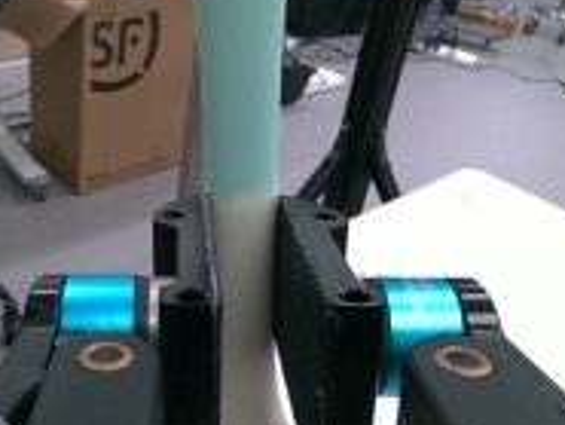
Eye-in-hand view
Need depth of the surface at column 120, row 117 from the camera. [metres] Number only. -> 1.84
How much further away from here is the surface at column 444, row 10 than the surface at column 401, row 117? [metres] Number only. -> 1.25
What's the 3D distance the surface at column 160, row 200 to the surface at column 319, row 328? [metres] Number only. -> 1.88
The surface at column 160, row 200 is it farther from camera than the surface at column 410, row 270? True or false? -> true
Is it the surface at column 319, row 328 or the surface at column 560, row 267 that's closer to the camera? -> surface at column 319, row 328
